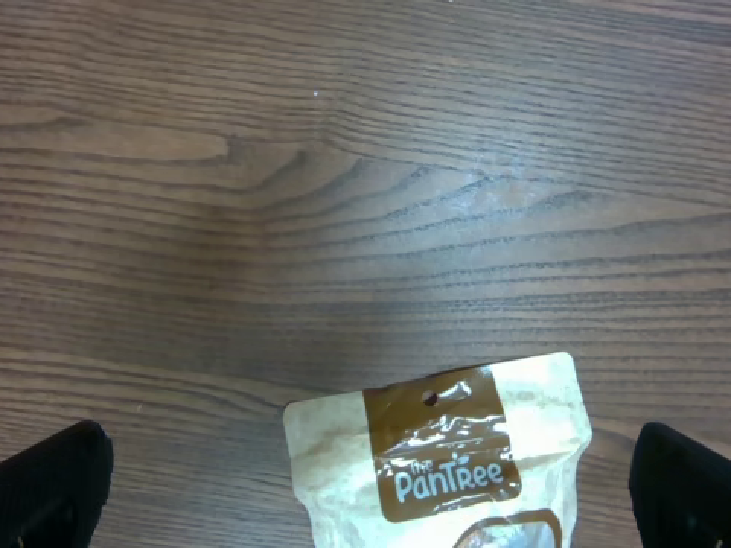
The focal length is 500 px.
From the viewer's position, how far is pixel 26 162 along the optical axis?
24.9 centimetres

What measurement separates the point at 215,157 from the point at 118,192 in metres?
0.053

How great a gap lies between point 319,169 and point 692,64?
199 millimetres

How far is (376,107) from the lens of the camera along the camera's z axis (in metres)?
0.250

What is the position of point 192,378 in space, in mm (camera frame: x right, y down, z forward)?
(-91, 55, 261)

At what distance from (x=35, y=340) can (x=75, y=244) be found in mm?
56

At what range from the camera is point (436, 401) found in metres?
0.257

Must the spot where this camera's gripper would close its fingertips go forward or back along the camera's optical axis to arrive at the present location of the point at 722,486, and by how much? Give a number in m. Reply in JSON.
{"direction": "back", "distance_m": 0.026}

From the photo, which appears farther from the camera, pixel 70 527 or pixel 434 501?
pixel 434 501

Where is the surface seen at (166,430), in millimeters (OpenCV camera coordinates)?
(-106, 84, 263)

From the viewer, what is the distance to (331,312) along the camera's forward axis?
25.9 centimetres

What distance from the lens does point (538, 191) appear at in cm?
25.6

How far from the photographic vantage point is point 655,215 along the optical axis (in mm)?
258

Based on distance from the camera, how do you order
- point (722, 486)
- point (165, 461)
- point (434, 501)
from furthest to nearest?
1. point (165, 461)
2. point (434, 501)
3. point (722, 486)

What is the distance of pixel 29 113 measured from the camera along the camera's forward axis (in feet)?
0.809

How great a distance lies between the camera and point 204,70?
24.7 cm

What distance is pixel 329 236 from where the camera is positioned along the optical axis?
256 millimetres

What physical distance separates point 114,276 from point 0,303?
2.44 inches

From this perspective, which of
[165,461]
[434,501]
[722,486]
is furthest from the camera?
[165,461]

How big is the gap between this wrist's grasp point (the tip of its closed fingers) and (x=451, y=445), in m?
0.169

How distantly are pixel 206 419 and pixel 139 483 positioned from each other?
0.171 ft

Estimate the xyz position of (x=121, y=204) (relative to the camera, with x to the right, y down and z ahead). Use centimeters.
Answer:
(-12.5, -3.5, 25.2)

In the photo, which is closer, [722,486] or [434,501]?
[722,486]

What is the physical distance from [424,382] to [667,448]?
184 millimetres

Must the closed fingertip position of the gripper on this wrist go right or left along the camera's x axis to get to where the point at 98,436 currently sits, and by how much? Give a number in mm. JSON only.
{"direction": "left", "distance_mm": 48}

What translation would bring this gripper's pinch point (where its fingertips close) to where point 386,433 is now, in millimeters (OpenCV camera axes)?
(12, 47, 158)

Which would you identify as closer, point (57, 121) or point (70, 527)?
point (70, 527)
